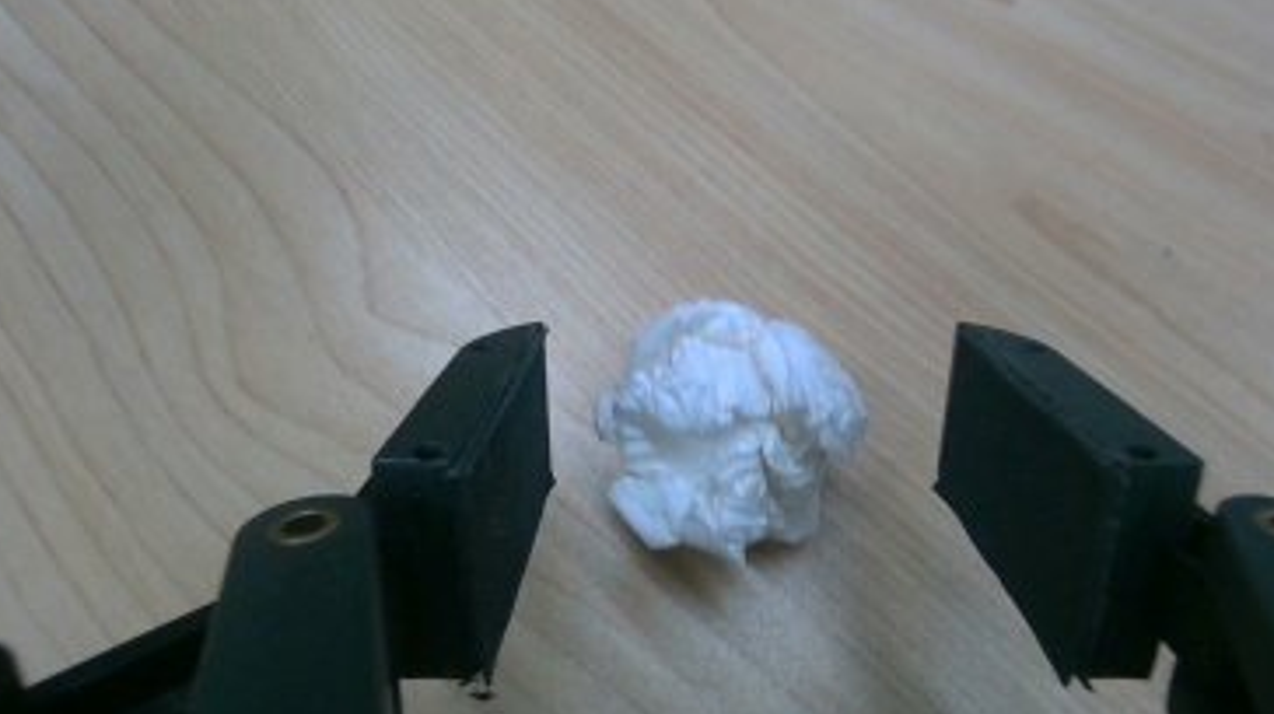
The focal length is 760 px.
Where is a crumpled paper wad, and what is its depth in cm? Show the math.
Position in the image: (733, 428)
Edges: (668, 549), (774, 320)
Size in pixels = √((774 − 668)² + (549 − 320)²) = 252 px
Real size ≈ 3.4 cm
Distance from the camera = focal length × real size / size in pixels = 760 × 3.4 / 252 = 10.3 cm
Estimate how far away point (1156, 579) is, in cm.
6.9
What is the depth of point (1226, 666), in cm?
6.1
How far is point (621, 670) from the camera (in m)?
0.111
